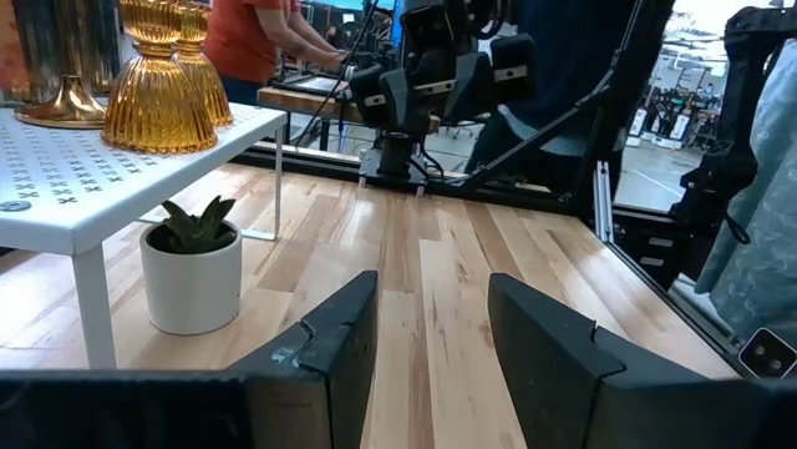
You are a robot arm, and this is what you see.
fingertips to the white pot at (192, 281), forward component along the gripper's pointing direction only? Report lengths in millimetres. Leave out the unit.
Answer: 185
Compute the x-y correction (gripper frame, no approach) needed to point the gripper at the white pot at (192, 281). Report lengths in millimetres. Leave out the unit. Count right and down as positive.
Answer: -176, 91
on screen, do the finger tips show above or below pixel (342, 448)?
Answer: above
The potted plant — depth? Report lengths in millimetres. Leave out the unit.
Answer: 323
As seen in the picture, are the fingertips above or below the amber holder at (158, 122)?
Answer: below
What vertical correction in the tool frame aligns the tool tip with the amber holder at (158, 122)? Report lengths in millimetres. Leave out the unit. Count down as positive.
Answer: -31
